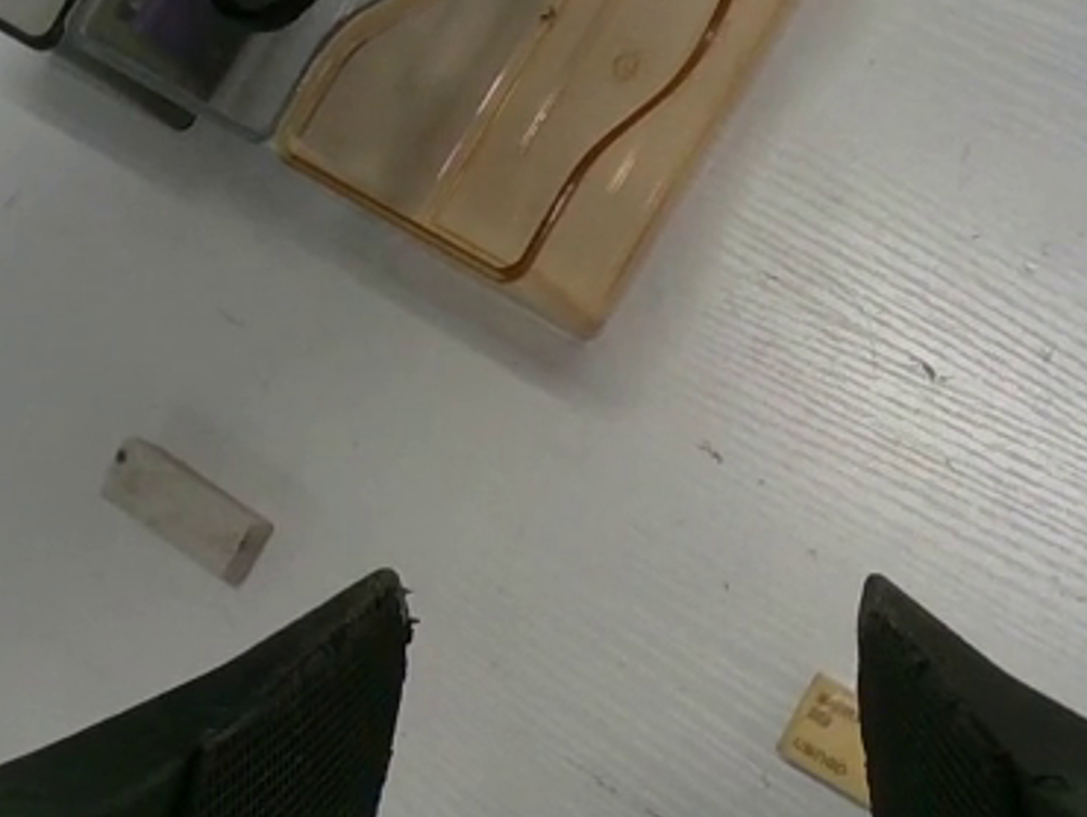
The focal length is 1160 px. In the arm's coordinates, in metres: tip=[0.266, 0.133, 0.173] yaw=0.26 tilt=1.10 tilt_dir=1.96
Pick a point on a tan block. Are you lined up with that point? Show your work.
Tan block: pixel (829, 736)
Where the gripper would land, going straight down: (802, 655)
Error right in the image ≈ 0.007 m
Error up in the image ≈ -0.020 m
Image right, in the arm's axes = (cos(yaw), sin(yaw)) = (cos(0.26), sin(0.26)) = (0.966, 0.257)
Image up, in the arm's axes = (-sin(yaw), cos(yaw)) = (-0.257, 0.966)
Move = error right × image right + error up × image up = 0.007 × (0.966, 0.257) + (-0.020) × (-0.257, 0.966) = (0.012, -0.018) m
Goal = tip + move = (0.266, 0.133) + (0.012, -0.018) = (0.278, 0.115) m
Distance to move = √(0.012² + (-0.018)²) = 0.022 m
Lined up (within 0.02 m)? 0.022 ≥ 0.02, so no
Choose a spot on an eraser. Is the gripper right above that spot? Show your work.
Eraser: pixel (186, 509)
Where the gripper would land, going straight down: (802, 655)
Error right in the image ≈ -0.182 m
Error up in the image ≈ 0.042 m
Image right, in the arm's axes = (cos(yaw), sin(yaw)) = (cos(0.26), sin(0.26)) = (0.966, 0.257)
Image up, in the arm's axes = (-sin(yaw), cos(yaw)) = (-0.257, 0.966)
Move = error right × image right + error up × image up = -0.182 × (0.966, 0.257) + 0.042 × (-0.257, 0.966) = (-0.187, -0.006) m
Goal = tip + move = (0.266, 0.133) + (-0.187, -0.006) = (0.079, 0.127) m
Distance to move = √((-0.187)² + (-0.006)²) = 0.187 m
Lined up (within 0.02 m)? 0.187 ≥ 0.02, so no
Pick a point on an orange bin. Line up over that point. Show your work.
Orange bin: pixel (574, 45)
Where the gripper would land, going straight down: (802, 655)
Error right in the image ≈ -0.065 m
Error up in the image ≈ 0.182 m
Image right, in the arm's axes = (cos(yaw), sin(yaw)) = (cos(0.26), sin(0.26)) = (0.966, 0.257)
Image up, in the arm's axes = (-sin(yaw), cos(yaw)) = (-0.257, 0.966)
Move = error right × image right + error up × image up = -0.065 × (0.966, 0.257) + 0.182 × (-0.257, 0.966) = (-0.110, 0.159) m
Goal = tip + move = (0.266, 0.133) + (-0.110, 0.159) = (0.156, 0.292) m
Distance to move = √((-0.110)² + 0.159²) = 0.193 m
Already lined up (within 0.02 m)? 0.193 ≥ 0.02, so no
